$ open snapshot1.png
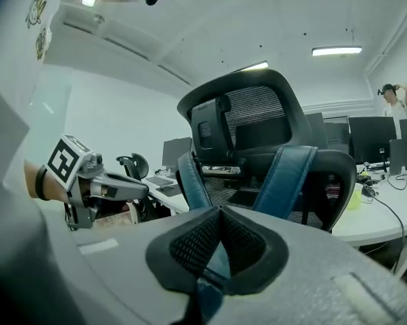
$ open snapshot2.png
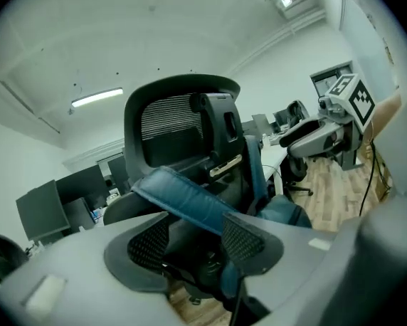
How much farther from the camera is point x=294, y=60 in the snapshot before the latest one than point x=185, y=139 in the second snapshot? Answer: 1.38 m
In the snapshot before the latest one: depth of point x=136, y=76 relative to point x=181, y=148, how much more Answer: 0.70 m
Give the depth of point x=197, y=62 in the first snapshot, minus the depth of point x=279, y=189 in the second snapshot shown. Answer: 1.48 m
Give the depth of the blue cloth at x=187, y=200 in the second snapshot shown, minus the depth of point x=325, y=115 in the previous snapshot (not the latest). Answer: -1.72 m
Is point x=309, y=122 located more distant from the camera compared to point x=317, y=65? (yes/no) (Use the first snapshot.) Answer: no
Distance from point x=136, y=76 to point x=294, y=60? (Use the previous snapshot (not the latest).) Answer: 3.58 m
